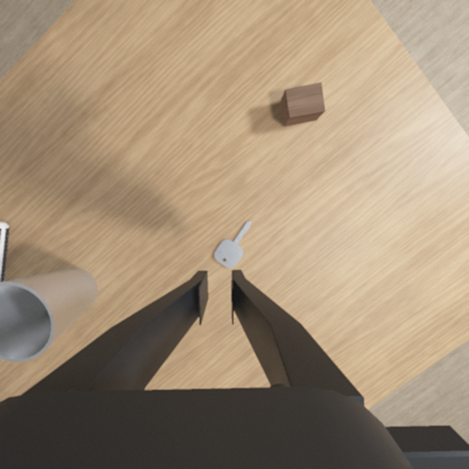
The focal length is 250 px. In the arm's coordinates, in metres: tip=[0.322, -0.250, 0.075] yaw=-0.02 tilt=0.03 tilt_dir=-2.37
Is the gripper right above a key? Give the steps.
Key: at (231, 249)
Spot straight below the gripper: (228, 249)
Gap right in the picture ≈ 0.004 m
Gap up in the picture ≈ -0.001 m
Picture right, in the arm's axes = (cos(yaw), sin(yaw)) = (cos(-0.02), sin(-0.02)) = (1.000, -0.020)
Picture up, in the arm's axes = (-sin(yaw), cos(yaw)) = (0.020, 1.000)
Move = gap right * picture right + gap up * picture up = 0.004 * (1.000, -0.020) + (-0.001) * (0.020, 1.000) = (0.004, -0.001) m
New position = tip + move = (0.322, -0.250) + (0.004, -0.001) = (0.326, -0.251) m
Length of the move = sqrt(0.004^2 + (-0.001)^2) = 0.004 m
Lined up (within 0.02 m)? 0.004 < 0.02, so yes
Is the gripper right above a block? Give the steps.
Block: at (302, 104)
Spot straight below the gripper: (228, 249)
Gap right in the picture ≈ 0.075 m
Gap up in the picture ≈ 0.141 m
Picture right, in the arm's axes = (cos(yaw), sin(yaw)) = (cos(-0.02), sin(-0.02)) = (1.000, -0.020)
Picture up, in the arm's axes = (-sin(yaw), cos(yaw)) = (0.020, 1.000)
Move = gap right * picture right + gap up * picture up = 0.075 * (1.000, -0.020) + 0.141 * (0.020, 1.000) = (0.078, 0.139) m
New position = tip + move = (0.322, -0.250) + (0.078, 0.139) = (0.400, -0.111) m
Length of the move = sqrt(0.078^2 + 0.139^2) = 0.159 m
Lined up (within 0.02 m)? 0.159 >= 0.02, so no
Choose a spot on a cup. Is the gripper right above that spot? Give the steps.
Cup: at (33, 316)
Spot straight below the gripper: (228, 249)
Gap right in the picture ≈ -0.199 m
Gap up in the picture ≈ -0.059 m
Picture right, in the arm's axes = (cos(yaw), sin(yaw)) = (cos(-0.02), sin(-0.02)) = (1.000, -0.020)
Picture up, in the arm's axes = (-sin(yaw), cos(yaw)) = (0.020, 1.000)
Move = gap right * picture right + gap up * picture up = -0.199 * (1.000, -0.020) + (-0.059) * (0.020, 1.000) = (-0.200, -0.055) m
New position = tip + move = (0.322, -0.250) + (-0.200, -0.055) = (0.122, -0.305) m
Length of the move = sqrt((-0.200)^2 + (-0.055)^2) = 0.207 m
Lined up (within 0.02 m)? 0.207 >= 0.02, so no
